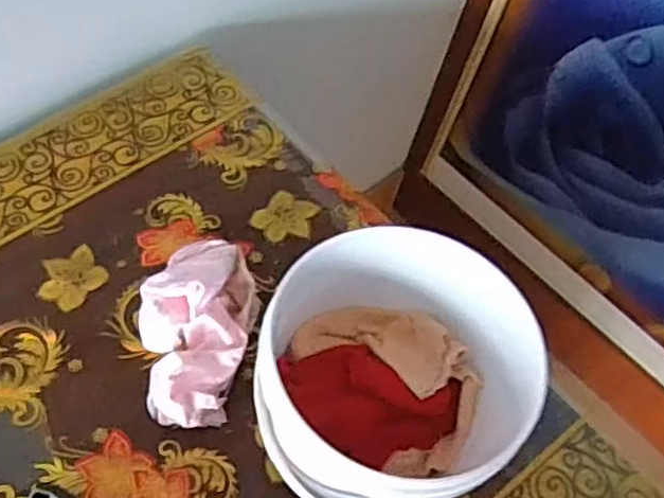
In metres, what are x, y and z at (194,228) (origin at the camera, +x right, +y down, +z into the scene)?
(-0.123, -0.018, 0.618)

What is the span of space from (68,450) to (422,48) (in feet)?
3.11

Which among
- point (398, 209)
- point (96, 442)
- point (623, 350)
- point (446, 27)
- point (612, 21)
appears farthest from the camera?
point (398, 209)

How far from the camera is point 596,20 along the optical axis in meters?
1.11

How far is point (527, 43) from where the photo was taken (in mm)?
1198

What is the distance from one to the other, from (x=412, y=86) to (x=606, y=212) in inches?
15.35

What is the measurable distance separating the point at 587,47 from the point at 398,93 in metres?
0.34

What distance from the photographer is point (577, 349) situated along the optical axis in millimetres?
1443

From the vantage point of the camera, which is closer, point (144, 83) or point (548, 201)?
point (144, 83)

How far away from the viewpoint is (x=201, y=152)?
66.4 cm

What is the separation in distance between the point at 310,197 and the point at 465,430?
0.848 ft

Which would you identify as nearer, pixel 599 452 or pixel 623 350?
pixel 599 452

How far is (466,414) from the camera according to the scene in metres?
0.50

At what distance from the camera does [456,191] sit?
56.90 inches

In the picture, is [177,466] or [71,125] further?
[71,125]

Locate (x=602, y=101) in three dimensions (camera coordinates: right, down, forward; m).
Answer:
(0.394, -0.217, 1.118)

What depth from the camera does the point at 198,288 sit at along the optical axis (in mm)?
517

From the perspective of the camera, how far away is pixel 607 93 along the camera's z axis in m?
1.10

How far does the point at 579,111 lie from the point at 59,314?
0.89 m

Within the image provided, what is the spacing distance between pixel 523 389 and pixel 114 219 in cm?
36.7

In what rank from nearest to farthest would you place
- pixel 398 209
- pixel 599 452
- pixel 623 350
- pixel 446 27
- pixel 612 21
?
1. pixel 599 452
2. pixel 612 21
3. pixel 446 27
4. pixel 623 350
5. pixel 398 209

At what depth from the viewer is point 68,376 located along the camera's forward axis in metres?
0.53

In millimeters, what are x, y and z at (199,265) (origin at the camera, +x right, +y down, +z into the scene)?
(-108, 13, 560)
